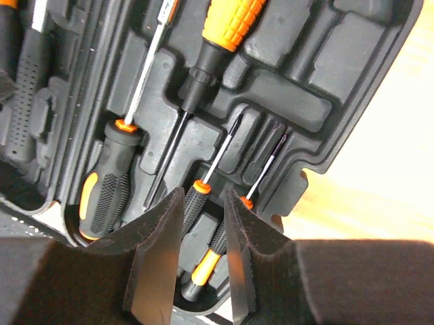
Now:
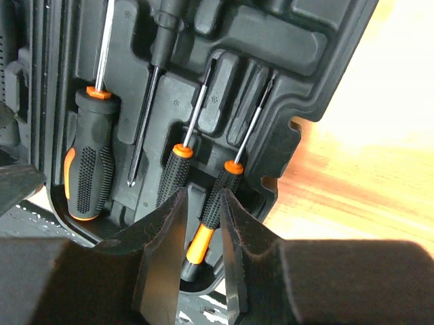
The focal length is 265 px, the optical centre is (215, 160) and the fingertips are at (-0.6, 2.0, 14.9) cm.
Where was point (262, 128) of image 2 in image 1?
[274, 173]
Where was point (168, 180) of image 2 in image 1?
[186, 211]
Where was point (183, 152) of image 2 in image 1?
[202, 188]
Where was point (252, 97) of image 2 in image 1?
[267, 146]
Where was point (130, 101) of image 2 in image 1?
[156, 137]
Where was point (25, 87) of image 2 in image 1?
[52, 111]
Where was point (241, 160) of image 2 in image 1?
[252, 197]
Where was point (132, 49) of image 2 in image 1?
[165, 94]
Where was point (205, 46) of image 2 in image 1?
[228, 97]
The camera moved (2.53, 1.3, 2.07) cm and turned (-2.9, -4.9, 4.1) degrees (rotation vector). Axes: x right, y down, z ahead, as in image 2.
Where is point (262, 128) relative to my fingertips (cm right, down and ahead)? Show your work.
In image 1: (274, 173)
Lens distortion: small
Corrected for the turn = (274, 173) rotated by (2.9, 4.9, -4.1) degrees = (299, 155)
Disparity in x = 299 − 262 = 37 px
Pixels from centre = 299 − 215 = 84 px
Depth = (focal length × move right − pixels from centre × move ahead) ÷ disparity = (265 × 2.53 − 84 × 2.07) ÷ 37 = (670.45 − 173.88) ÷ 37 = 496.57 ÷ 37 = 13.4 cm
Right of the camera = (x − centre x) × depth ÷ focal length = (262 − 215) × 13.4 ÷ 265 = 2.4 cm
Down from the camera = (y − centre y) × depth ÷ focal length = (128 − 160) × 13.4 ÷ 265 = -1.6 cm
Offset = (right, down, depth) − fingertips = (2.4, -1.6, 13.4) − (-0.6, 2.0, 14.9) = (3.0, -3.6, -1.5) cm
Between the fingers? no
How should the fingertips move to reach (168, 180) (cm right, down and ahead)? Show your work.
In image 1: (186, 211)
Lens distortion: small
Corrected for the turn = (186, 211) rotated by (2.9, 4.9, -4.1) degrees = (212, 198)
Disparity in x = 212 − 168 = 44 px
Pixels from centre = 212 − 215 = -3 px
Depth = (focal length × move right − pixels from centre × move ahead) ÷ disparity = (265 × 2.53 − (-3) × 2.07) ÷ 44 = (670.45 − (-6.21)) ÷ 44 = 676.66 ÷ 44 = 15.4 cm
Right of the camera = (x − centre x) × depth ÷ focal length = (168 − 215) × 15.4 ÷ 265 = -2.7 cm
Down from the camera = (y − centre y) × depth ÷ focal length = (180 − 160) × 15.4 ÷ 265 = 1.2 cm
Offset = (right, down, depth) − fingertips = (-2.7, 1.2, 15.4) − (-0.6, 2.0, 14.9) = (-2.1, -0.8, 0.5) cm
Between the fingers? maybe
